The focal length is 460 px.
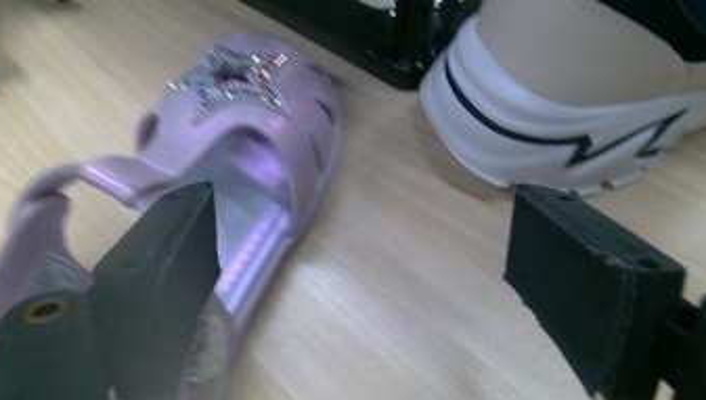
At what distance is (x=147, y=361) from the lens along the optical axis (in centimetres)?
6.7

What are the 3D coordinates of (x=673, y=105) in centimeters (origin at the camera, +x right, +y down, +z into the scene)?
(10.3, -3.1, 15.3)

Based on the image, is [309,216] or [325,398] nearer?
[325,398]

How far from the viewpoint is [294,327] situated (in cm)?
15.5

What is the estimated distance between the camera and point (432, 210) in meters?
0.177

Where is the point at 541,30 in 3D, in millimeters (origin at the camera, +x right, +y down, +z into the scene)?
(56, -50, 137)

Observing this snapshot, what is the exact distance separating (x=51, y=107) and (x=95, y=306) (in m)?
0.214

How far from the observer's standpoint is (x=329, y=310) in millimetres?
158

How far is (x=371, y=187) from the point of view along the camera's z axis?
0.605 ft

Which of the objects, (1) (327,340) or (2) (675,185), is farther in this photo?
(2) (675,185)

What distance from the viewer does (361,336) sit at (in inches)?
6.02

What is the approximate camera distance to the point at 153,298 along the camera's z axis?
64mm

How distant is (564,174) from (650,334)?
0.101 metres

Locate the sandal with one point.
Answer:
(225,143)

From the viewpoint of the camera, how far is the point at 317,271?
0.166 metres

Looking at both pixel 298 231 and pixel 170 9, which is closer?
pixel 298 231

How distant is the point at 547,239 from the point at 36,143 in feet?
0.763

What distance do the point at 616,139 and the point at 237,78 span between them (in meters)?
0.131
